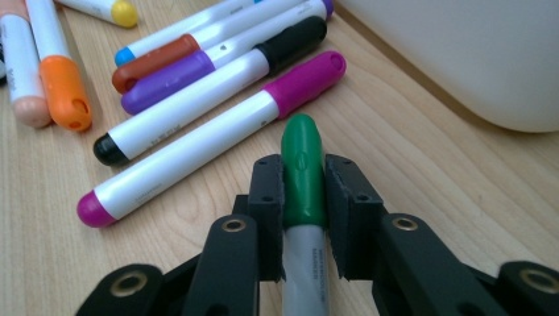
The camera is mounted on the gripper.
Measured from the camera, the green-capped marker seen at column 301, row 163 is 0.10 m away.
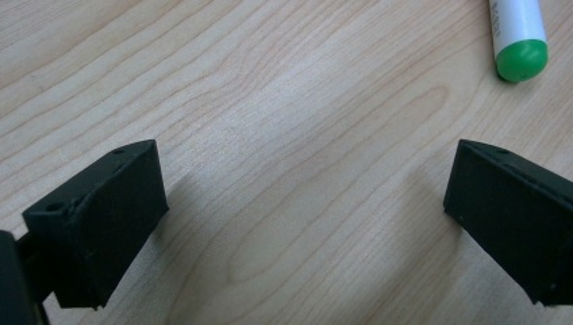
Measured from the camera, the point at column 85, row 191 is 0.06 m away.
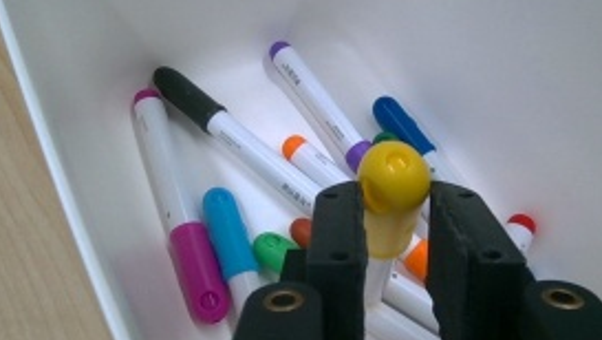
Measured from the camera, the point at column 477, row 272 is 0.07 m away.
